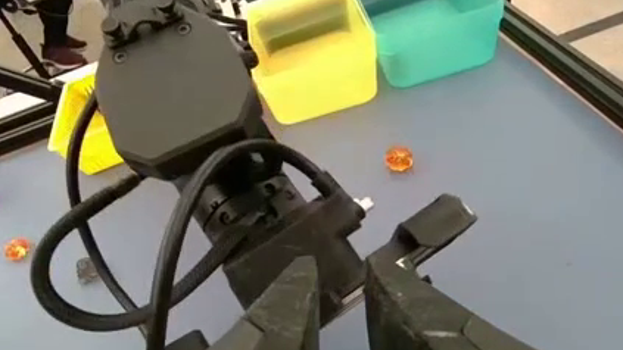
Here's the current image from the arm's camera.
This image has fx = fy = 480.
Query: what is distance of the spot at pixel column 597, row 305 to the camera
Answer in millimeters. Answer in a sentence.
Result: By my estimate, the spot at pixel column 597, row 305 is 298 mm from the camera.
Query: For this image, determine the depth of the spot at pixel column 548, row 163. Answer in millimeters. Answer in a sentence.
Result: The camera sees the spot at pixel column 548, row 163 at a depth of 390 mm.
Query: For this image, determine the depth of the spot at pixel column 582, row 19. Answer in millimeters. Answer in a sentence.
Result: The camera is separated from the spot at pixel column 582, row 19 by 1947 mm.
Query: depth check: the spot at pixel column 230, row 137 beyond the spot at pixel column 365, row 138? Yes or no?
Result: no
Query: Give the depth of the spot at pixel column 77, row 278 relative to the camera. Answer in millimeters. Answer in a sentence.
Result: The spot at pixel column 77, row 278 lies at roughly 435 mm from the camera.
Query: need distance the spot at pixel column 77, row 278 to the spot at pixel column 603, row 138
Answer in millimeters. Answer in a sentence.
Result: The spot at pixel column 603, row 138 lies at a distance from the spot at pixel column 77, row 278 of about 470 mm.
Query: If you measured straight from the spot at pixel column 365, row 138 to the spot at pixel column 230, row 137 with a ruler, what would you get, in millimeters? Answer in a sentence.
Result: As the crow flies, the spot at pixel column 365, row 138 to the spot at pixel column 230, row 137 is 302 mm.
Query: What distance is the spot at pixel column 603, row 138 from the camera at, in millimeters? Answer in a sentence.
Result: Relative to the camera, the spot at pixel column 603, row 138 sits at a depth of 394 mm.
